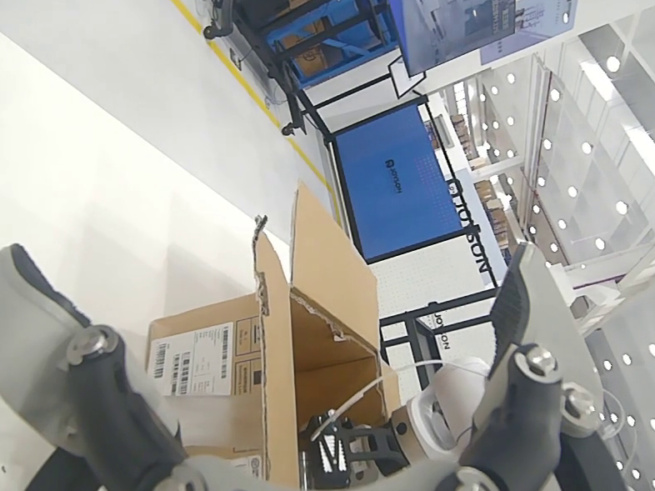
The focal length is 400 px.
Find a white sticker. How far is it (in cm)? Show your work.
Location: (192, 363)
Opposite edges: (190, 332), (191, 394)
Size in the image = √((191 − 190)² + (394 − 332)²) = 62 px
True size ≈ 5.5 cm
Distance from the camera = focal length × true size ÷ size in the image = 400 × 5.5 ÷ 62 = 35.5 cm
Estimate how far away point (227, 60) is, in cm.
246.3
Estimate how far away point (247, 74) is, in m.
2.696
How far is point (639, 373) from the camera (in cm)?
551.0
